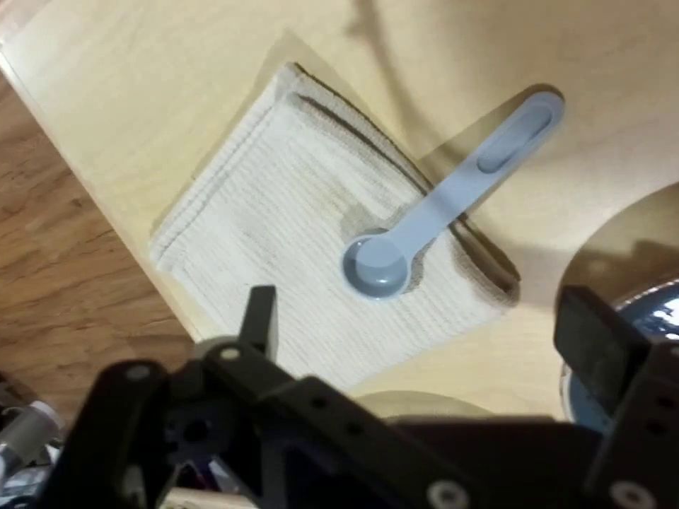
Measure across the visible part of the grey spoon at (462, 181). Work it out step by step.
Actual size ≈ 14.9 cm
Opposite edges: (355, 289), (552, 92)
Size in pixels = √((552 - 355)² + (289 - 92)²) = 279 px
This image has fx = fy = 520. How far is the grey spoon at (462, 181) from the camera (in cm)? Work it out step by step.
Distance from the camera = focal length · actual size / size in pixels = 520 · 14.9 / 279 = 27.8 cm
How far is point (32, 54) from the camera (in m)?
0.363
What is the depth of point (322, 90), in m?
0.276
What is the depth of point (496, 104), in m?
0.255
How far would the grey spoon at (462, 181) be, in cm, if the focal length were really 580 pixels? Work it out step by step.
Distance from the camera = focal length · actual size / size in pixels = 580 · 14.9 / 279 = 31.0 cm
